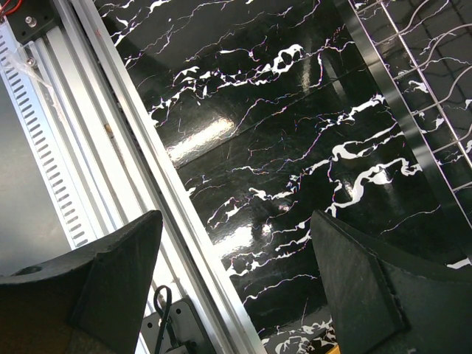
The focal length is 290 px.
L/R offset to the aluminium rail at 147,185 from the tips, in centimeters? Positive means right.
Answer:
-11.2
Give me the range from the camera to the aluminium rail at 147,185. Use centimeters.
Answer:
36.3
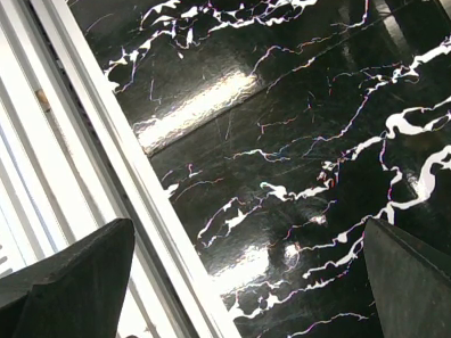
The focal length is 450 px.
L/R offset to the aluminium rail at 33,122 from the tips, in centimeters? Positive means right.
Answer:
-18.4
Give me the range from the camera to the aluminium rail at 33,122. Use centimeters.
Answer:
37.7
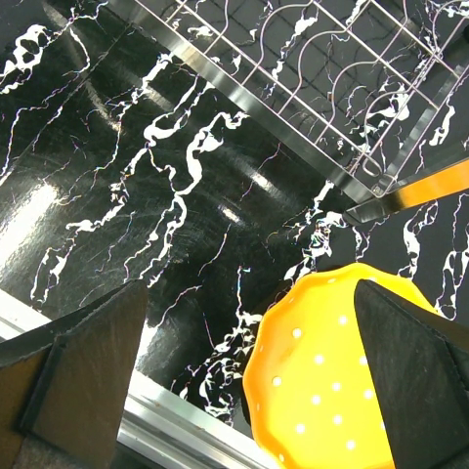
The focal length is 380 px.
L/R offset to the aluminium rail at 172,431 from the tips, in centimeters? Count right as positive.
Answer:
-6.7
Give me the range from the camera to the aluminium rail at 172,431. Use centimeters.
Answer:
32.1
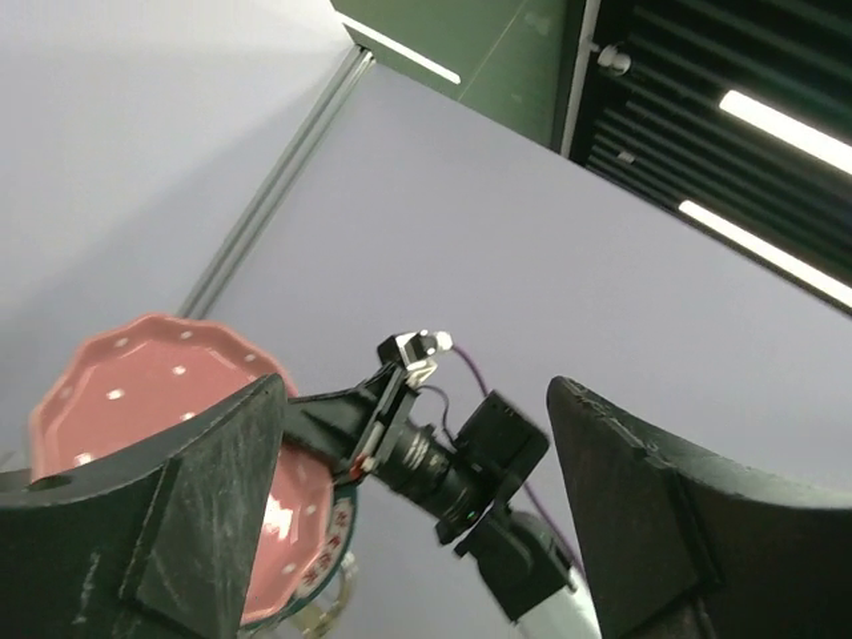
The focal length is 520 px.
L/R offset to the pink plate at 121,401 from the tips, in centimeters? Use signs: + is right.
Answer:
-18.1
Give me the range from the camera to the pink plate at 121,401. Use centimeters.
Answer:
30.6
